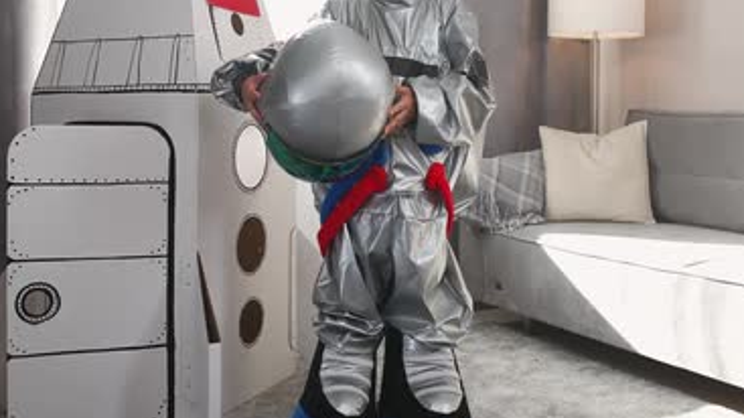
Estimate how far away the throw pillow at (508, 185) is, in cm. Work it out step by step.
Endpoints: (461, 213), (545, 213)
Real size ≈ 26.8 cm
Apparent size = 545 − 461 = 84 px
Focal length ≈ 830 px
Depth = focal length × real size / apparent size = 830 × 26.8 / 84 = 264.8 cm
